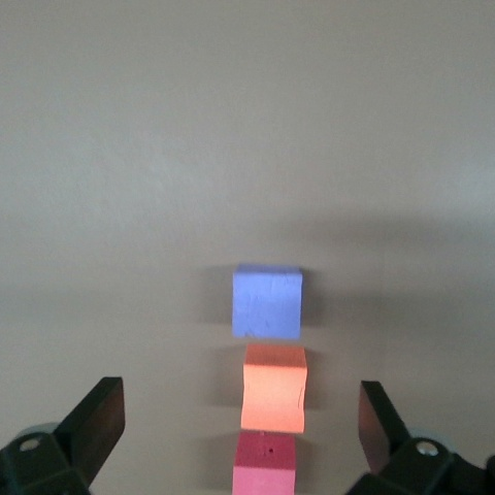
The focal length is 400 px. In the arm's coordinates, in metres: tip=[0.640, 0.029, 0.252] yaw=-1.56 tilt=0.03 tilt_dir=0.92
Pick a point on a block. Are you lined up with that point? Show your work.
Block: pixel (265, 289)
Spot straight below the gripper: (262, 306)
Gap right in the picture ≈ 0.003 m
Gap up in the picture ≈ 0.016 m
Picture right, in the arm's axes = (cos(yaw), sin(yaw)) = (cos(-1.56), sin(-1.56)) = (0.011, -1.000)
Picture up, in the arm's axes = (-sin(yaw), cos(yaw)) = (1.000, 0.011)
Move = gap right * picture right + gap up * picture up = 0.003 * (0.011, -1.000) + 0.016 * (1.000, 0.011) = (0.016, -0.003) m
New position = tip + move = (0.640, 0.029) + (0.016, -0.003) = (0.656, 0.026) m
Distance to move = sqrt(0.016^2 + (-0.003)^2) = 0.016 m
Lined up (within 0.02 m)? 0.016 < 0.02, so yes
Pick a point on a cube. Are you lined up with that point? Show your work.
Cube: pixel (265, 461)
Spot straight below the gripper: (262, 306)
Gap right in the picture ≈ -0.001 m
Gap up in the picture ≈ -0.160 m
Picture right, in the arm's axes = (cos(yaw), sin(yaw)) = (cos(-1.56), sin(-1.56)) = (0.011, -1.000)
Picture up, in the arm's axes = (-sin(yaw), cos(yaw)) = (1.000, 0.011)
Move = gap right * picture right + gap up * picture up = -0.001 * (0.011, -1.000) + (-0.160) * (1.000, 0.011) = (-0.160, -0.001) m
New position = tip + move = (0.640, 0.029) + (-0.160, -0.001) = (0.480, 0.028) m
Distance to move = sqrt((-0.160)^2 + (-0.001)^2) = 0.160 m
Lined up (within 0.02 m)? 0.160 >= 0.02, so no
